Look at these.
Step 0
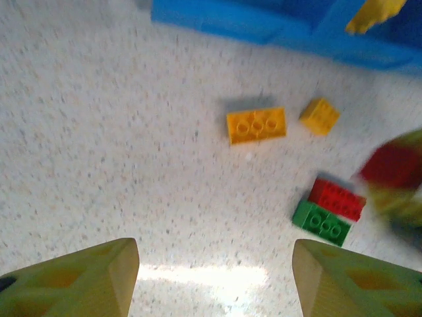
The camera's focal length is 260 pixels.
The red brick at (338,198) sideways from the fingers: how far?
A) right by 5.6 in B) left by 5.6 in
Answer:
A) right by 5.6 in
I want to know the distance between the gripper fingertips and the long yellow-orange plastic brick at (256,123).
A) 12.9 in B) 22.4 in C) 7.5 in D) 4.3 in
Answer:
C) 7.5 in
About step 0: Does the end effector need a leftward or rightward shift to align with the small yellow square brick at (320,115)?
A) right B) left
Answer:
A) right
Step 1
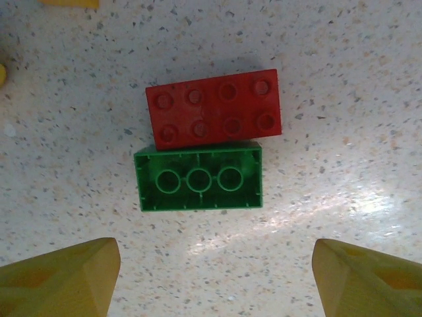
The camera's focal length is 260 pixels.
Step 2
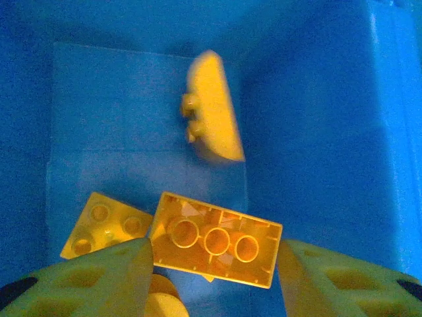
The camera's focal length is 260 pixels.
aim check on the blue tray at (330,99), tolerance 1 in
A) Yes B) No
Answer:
B) No
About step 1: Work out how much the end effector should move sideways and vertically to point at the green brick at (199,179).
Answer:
left by 0.3 in and up by 0.1 in
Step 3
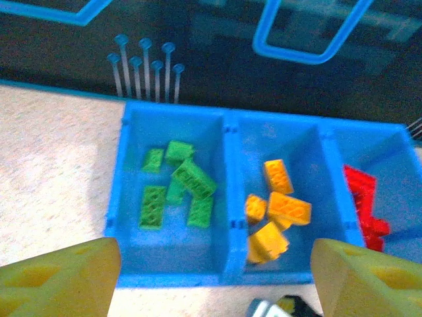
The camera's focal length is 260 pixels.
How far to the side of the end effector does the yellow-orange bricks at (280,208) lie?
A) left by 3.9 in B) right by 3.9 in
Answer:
B) right by 3.9 in
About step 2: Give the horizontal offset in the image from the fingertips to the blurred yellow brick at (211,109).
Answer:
left by 0.1 in
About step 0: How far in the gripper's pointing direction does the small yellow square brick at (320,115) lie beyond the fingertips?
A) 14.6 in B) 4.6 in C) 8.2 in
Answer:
C) 8.2 in
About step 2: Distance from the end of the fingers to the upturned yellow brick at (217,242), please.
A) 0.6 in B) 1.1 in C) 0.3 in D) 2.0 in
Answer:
B) 1.1 in
